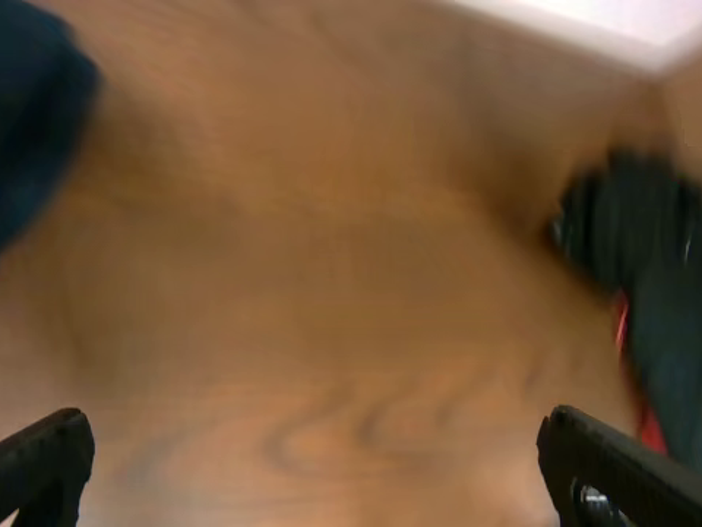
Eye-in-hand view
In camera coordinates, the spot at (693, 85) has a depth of 38 inches.
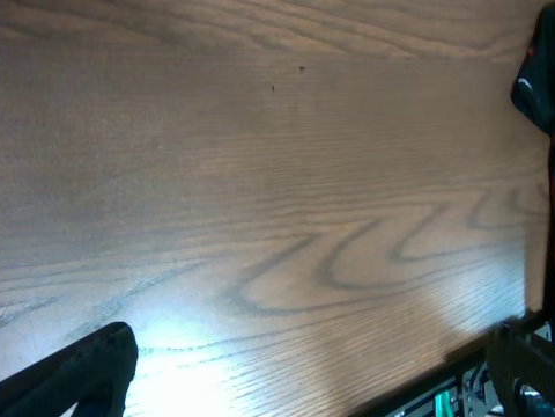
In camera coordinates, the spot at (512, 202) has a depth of 20 inches.
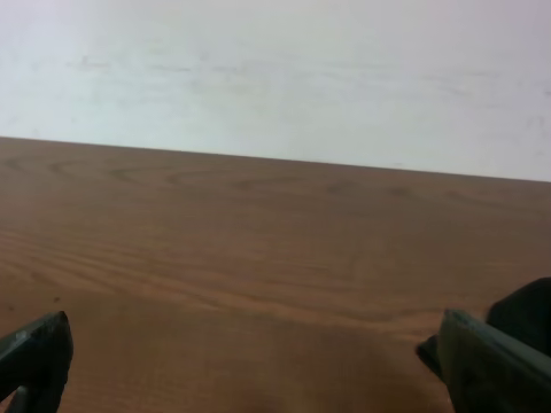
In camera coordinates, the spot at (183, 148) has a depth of 25 inches.
